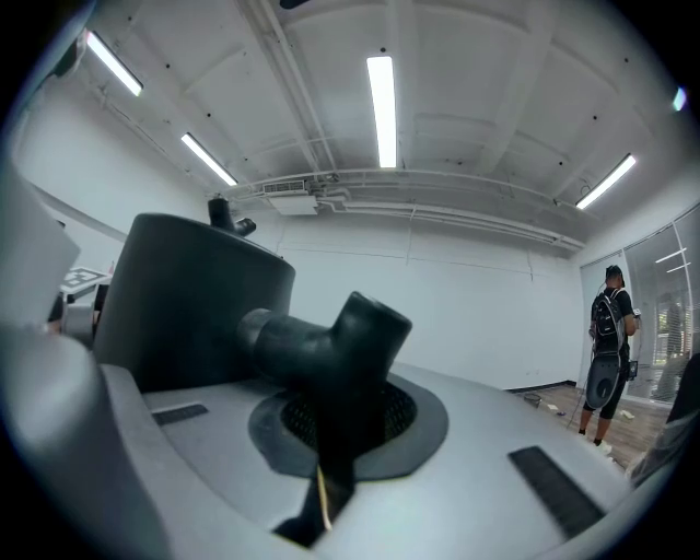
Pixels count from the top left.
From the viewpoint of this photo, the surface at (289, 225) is 3.60 meters away.
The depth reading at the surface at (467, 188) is 2.28 meters.
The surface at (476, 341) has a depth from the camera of 2.24 meters.
